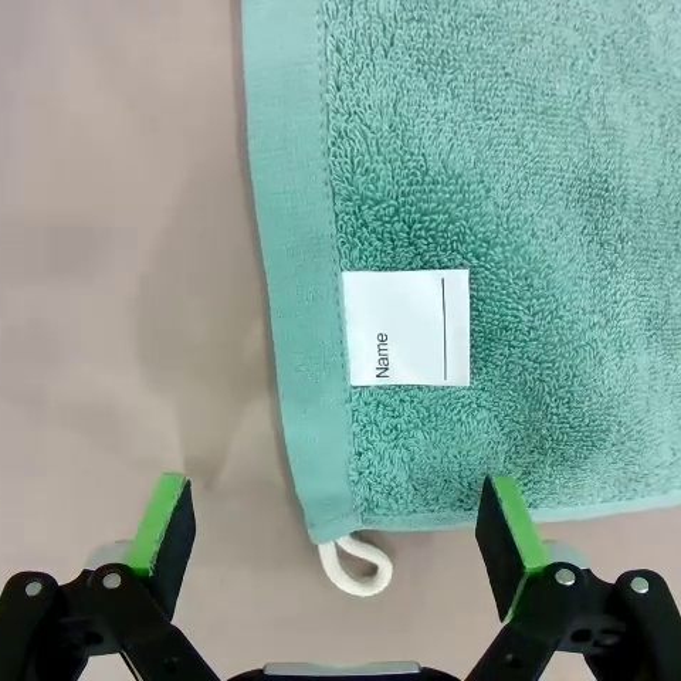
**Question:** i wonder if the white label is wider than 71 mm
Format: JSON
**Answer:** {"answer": false}

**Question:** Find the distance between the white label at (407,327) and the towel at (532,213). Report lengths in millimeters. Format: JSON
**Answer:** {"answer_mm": 43}

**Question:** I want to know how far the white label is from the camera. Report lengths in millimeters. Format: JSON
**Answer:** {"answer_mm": 130}

